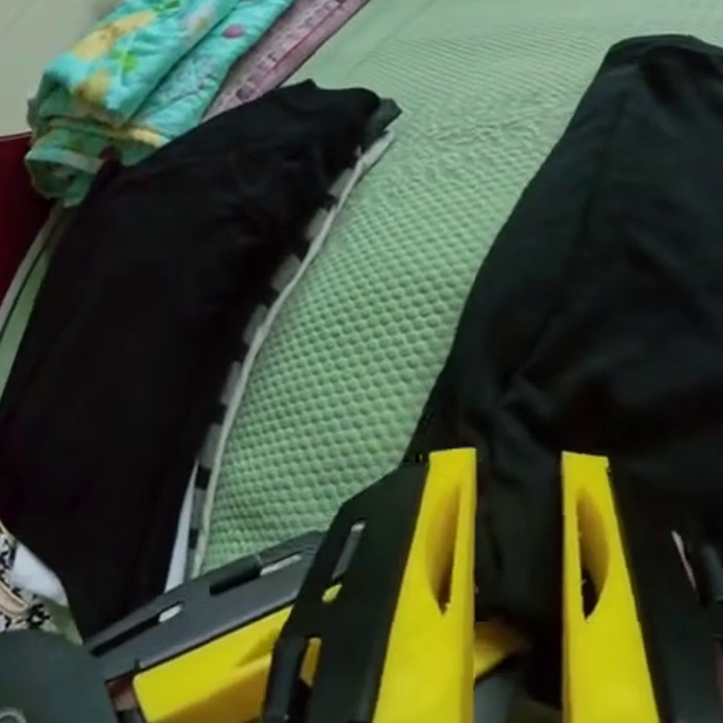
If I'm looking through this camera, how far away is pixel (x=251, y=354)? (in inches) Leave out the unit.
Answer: 11.3
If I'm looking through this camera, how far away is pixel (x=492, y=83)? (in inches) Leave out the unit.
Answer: 12.3
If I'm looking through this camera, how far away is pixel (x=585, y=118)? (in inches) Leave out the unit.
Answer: 8.7
